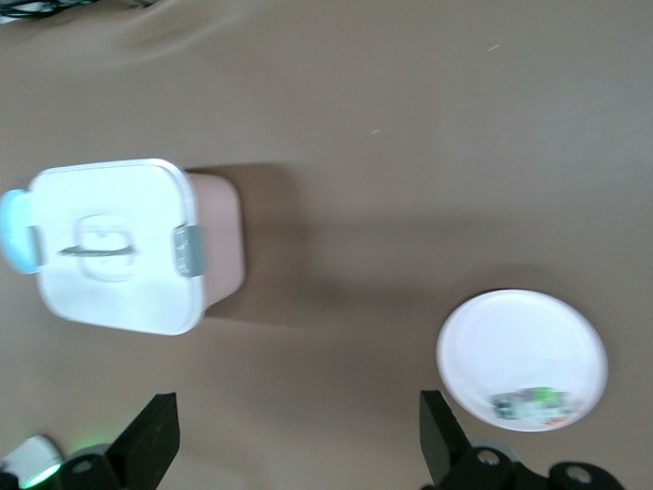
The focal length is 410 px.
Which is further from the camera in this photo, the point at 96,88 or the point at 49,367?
the point at 49,367

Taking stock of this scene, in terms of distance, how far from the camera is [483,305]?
519 mm

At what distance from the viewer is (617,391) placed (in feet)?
1.561

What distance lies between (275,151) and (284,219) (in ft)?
0.338

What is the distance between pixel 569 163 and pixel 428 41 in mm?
222

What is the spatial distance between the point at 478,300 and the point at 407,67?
308 millimetres

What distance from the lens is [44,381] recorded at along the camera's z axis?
988 mm

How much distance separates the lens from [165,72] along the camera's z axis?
0.685 metres

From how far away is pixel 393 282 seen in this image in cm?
57.2

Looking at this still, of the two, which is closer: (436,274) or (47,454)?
(436,274)

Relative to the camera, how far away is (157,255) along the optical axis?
54.2 centimetres

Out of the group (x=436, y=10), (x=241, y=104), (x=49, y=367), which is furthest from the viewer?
(x=49, y=367)

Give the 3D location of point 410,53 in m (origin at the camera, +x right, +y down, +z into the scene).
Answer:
(0.106, -0.241, 0.518)

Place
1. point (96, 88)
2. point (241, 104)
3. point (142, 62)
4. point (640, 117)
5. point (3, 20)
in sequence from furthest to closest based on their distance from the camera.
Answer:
point (3, 20) > point (96, 88) > point (142, 62) > point (241, 104) > point (640, 117)

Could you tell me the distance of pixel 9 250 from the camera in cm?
92.0

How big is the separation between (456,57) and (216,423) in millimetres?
716

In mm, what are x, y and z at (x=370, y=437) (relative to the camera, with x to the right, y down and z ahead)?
(67, 295, 625)

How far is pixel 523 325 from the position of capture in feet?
1.652

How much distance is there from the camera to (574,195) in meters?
0.465

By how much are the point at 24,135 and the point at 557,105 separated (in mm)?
996

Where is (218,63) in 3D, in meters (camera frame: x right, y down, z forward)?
(-0.169, -0.283, 0.639)

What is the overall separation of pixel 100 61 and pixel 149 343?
0.537m

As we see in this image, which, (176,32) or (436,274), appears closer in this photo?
(436,274)
